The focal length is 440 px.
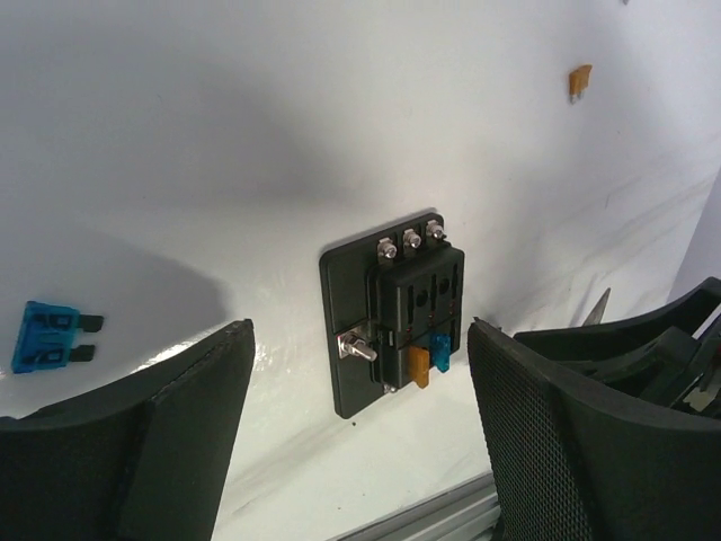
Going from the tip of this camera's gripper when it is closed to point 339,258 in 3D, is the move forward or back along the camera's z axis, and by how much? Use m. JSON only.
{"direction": "forward", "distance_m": 0.025}

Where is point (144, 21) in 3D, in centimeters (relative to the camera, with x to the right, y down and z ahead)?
(-5.5, -6.4, 11.1)

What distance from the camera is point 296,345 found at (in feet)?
0.587

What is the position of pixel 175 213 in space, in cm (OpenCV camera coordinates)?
(-5.5, -1.8, 13.1)

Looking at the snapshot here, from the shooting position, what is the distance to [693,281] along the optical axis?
0.602 metres

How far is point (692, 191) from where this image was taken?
20.53 inches

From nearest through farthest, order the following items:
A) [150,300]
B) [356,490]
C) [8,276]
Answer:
[8,276] < [150,300] < [356,490]

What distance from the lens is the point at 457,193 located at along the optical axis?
0.218 meters

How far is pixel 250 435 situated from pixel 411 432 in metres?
0.114

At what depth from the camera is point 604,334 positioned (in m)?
0.253

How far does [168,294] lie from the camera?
137 mm

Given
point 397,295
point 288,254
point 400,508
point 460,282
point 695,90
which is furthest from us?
point 695,90

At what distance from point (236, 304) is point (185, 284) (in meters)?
0.020

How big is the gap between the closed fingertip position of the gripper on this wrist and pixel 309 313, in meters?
0.032

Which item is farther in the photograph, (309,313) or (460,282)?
(460,282)

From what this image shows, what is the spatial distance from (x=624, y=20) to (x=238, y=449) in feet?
1.101

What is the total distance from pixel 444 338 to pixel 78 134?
16.0 cm

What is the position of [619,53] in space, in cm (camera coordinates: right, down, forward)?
(17.1, -14.5, 28.8)

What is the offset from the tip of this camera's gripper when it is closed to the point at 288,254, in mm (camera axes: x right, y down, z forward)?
(-20, -25, 12)

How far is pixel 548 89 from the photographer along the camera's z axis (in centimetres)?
24.5

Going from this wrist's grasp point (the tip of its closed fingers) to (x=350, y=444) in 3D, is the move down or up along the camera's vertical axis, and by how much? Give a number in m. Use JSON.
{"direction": "down", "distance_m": 0.070}

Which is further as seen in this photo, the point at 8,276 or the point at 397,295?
the point at 397,295

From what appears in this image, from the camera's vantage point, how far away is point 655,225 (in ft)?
1.514

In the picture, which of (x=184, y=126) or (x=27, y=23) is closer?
(x=27, y=23)

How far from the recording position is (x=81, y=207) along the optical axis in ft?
0.376

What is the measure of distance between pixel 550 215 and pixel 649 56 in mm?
153

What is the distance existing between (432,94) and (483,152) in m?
0.050
